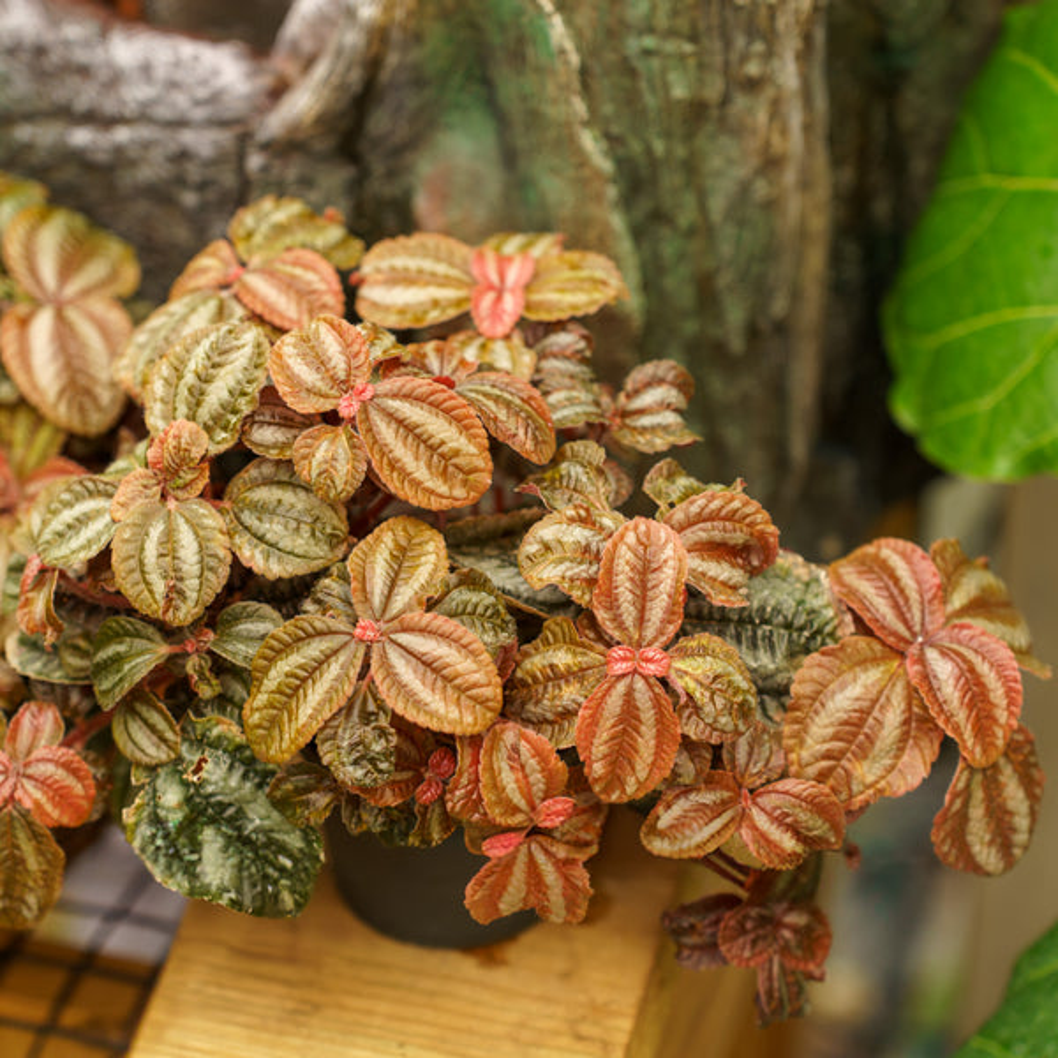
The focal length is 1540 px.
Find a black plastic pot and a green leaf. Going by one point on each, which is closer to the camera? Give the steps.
Black plastic pot: at (415, 891), depth ~ 50.3 cm
Green leaf: at (221, 827), depth ~ 45.0 cm
Comparison: 45.0 < 50.3
Closer: green leaf
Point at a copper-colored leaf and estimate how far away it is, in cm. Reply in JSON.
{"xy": [852, 720], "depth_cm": 44.3}
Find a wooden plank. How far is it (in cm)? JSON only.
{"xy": [443, 986], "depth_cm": 51.2}
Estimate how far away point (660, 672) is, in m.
0.431
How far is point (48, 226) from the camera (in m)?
0.564
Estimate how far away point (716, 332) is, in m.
0.627
